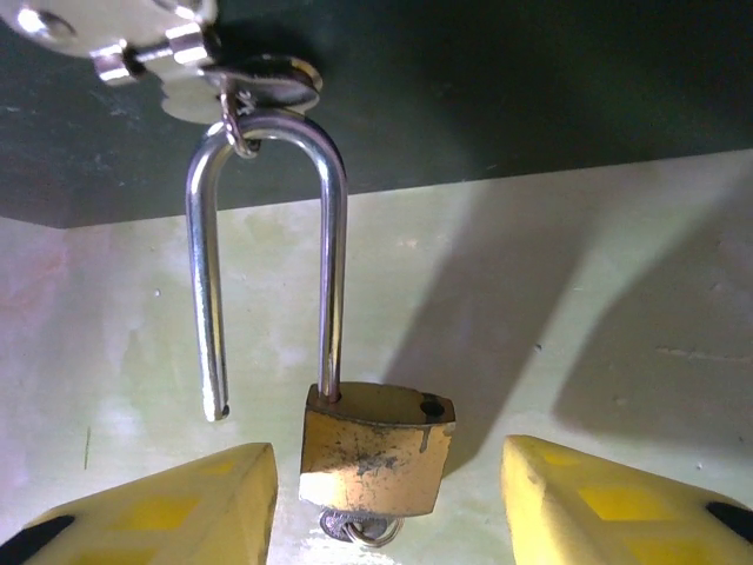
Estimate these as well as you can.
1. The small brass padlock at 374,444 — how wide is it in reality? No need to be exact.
About 29 mm.
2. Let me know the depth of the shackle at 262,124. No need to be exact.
About 63 mm.
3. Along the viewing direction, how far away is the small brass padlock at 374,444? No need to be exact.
About 89 mm.
